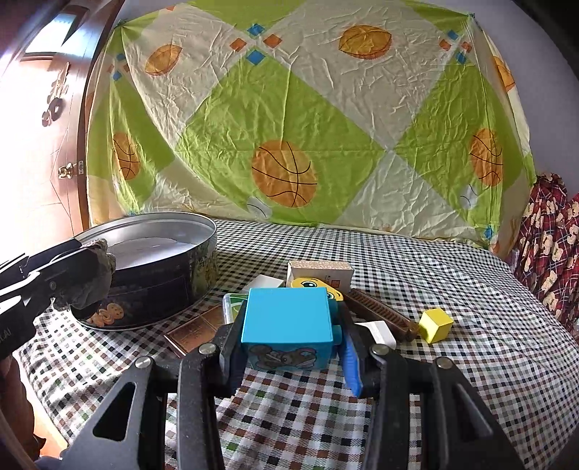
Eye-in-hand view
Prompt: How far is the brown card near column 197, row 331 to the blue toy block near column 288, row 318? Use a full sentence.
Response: From the brown card near column 197, row 331 to the blue toy block near column 288, row 318 it is 12.4 centimeters.

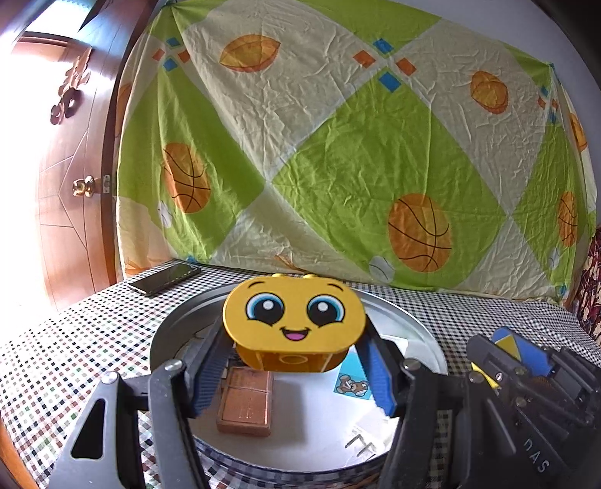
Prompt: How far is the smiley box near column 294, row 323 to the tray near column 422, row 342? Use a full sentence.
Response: From the smiley box near column 294, row 323 to the tray near column 422, row 342 it is 18.8 centimeters.

